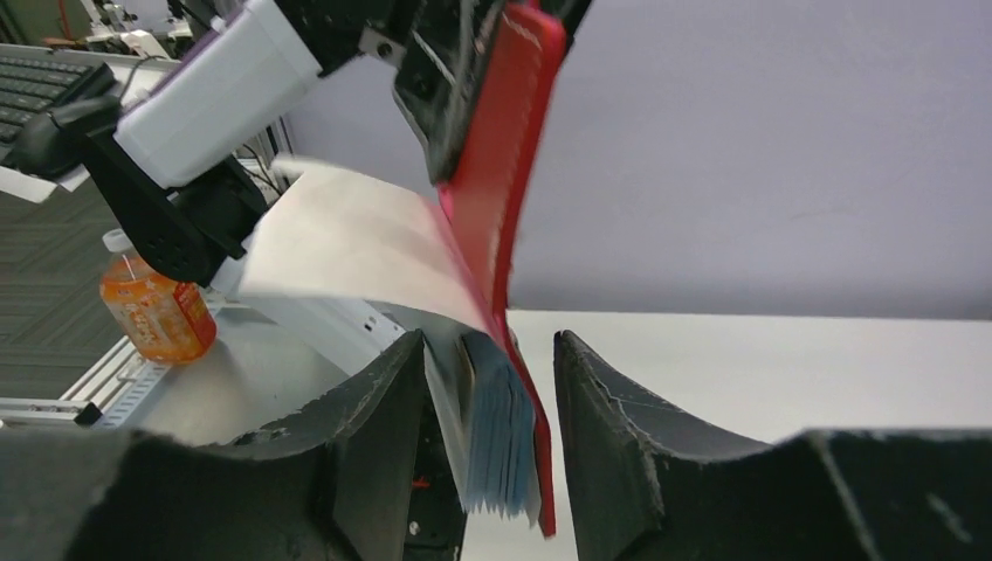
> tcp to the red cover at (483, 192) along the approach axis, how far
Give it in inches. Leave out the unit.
0.4
